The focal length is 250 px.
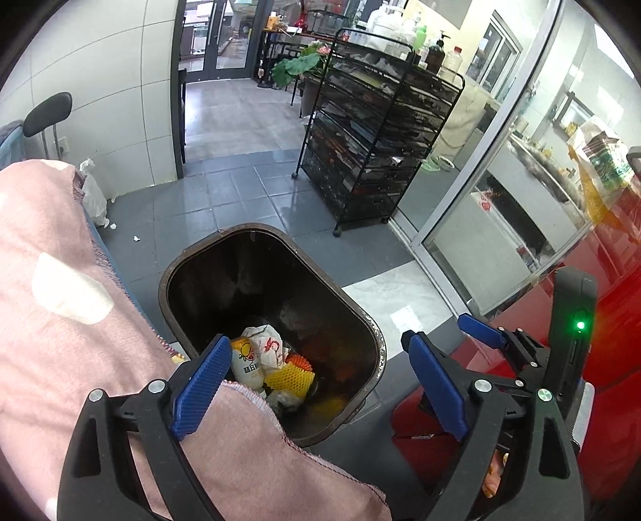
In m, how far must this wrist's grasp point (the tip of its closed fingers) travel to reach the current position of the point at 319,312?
0.256

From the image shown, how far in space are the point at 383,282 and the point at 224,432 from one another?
3.270 ft

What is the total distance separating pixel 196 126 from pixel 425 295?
2.259 metres

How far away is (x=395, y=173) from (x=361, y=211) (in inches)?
9.53

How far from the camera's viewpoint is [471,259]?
3.205ft

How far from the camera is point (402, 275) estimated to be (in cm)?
109.5

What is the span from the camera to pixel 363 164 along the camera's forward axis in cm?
85.2

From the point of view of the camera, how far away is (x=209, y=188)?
1127mm

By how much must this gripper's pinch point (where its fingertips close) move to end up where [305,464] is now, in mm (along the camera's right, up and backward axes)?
(-12, -101, -1)

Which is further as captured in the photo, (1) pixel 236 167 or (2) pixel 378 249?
(1) pixel 236 167

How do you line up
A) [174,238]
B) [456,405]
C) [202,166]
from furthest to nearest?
[202,166]
[174,238]
[456,405]

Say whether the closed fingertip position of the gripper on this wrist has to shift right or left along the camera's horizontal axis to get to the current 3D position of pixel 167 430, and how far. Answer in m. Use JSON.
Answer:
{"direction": "left", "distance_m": 0.046}

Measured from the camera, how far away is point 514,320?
0.623 m

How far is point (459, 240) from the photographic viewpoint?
1.005m

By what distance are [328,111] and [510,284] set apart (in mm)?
1099

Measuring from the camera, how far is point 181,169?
1068mm

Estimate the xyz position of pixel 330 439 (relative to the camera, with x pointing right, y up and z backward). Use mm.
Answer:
(26, -532, -637)

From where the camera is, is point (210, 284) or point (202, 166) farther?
point (202, 166)

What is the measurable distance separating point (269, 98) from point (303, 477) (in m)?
3.354

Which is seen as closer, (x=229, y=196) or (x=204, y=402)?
(x=204, y=402)

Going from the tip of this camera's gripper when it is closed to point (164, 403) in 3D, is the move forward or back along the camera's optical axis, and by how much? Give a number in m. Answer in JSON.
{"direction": "back", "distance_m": 0.068}

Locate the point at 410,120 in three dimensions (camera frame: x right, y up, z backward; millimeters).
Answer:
(318, 534, -729)

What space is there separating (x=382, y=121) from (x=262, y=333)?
740 millimetres

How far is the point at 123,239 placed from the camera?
0.823m

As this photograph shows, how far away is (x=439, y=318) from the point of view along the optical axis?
3.319ft

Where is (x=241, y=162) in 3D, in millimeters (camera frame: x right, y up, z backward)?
(-477, 636, -1313)

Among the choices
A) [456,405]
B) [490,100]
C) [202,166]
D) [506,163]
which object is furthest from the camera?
[490,100]
